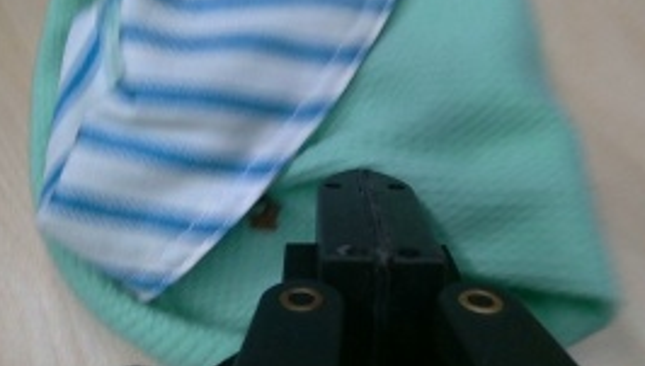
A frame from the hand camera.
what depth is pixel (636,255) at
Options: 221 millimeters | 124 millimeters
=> 124 millimeters
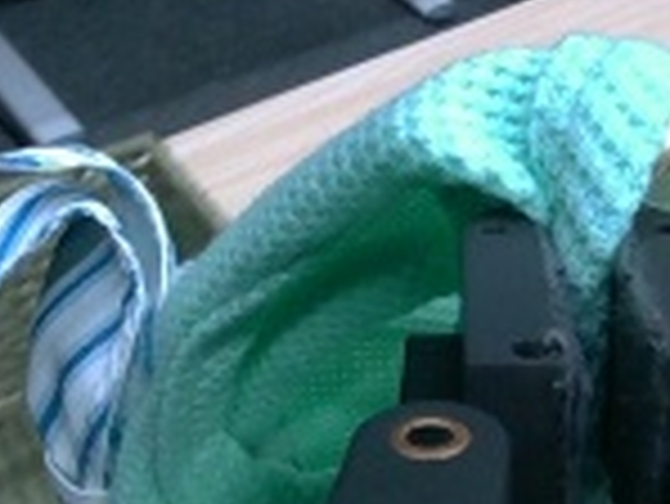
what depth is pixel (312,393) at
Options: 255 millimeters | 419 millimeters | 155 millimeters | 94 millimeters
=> 155 millimeters
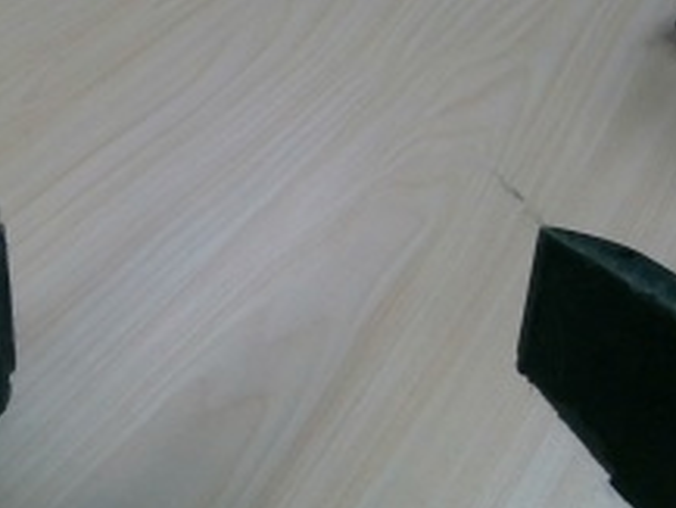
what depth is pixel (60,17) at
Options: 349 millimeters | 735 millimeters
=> 349 millimeters
